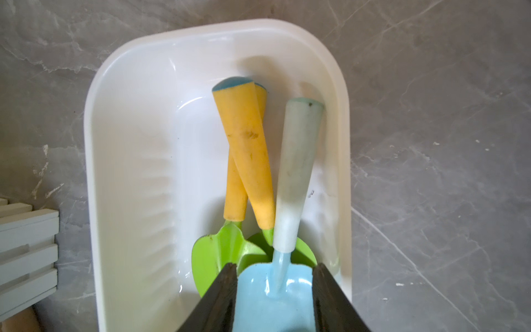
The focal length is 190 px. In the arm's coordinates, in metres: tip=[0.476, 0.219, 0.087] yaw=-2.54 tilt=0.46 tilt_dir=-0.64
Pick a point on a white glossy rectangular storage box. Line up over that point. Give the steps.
White glossy rectangular storage box: pixel (129, 172)
Where the gripper would land: (280, 240)
Error right in the picture ≈ -0.118 m
Error up in the picture ≈ 0.044 m
Picture right, in the arm's axes = (cos(yaw), sin(yaw)) = (cos(-2.54), sin(-2.54)) = (-0.824, -0.566)
Picture up, in the arm's axes = (-sin(yaw), cos(yaw)) = (0.566, -0.824)
Move = error right * picture right + error up * picture up = -0.118 * (-0.824, -0.566) + 0.044 * (0.566, -0.824) = (0.122, 0.031) m
New position = tip + move = (0.476, 0.219) + (0.122, 0.031) = (0.598, 0.250) m
Distance to move = sqrt(0.122^2 + 0.031^2) = 0.126 m
Lined up to begin with (within 0.02 m)? 0.126 >= 0.02, so no
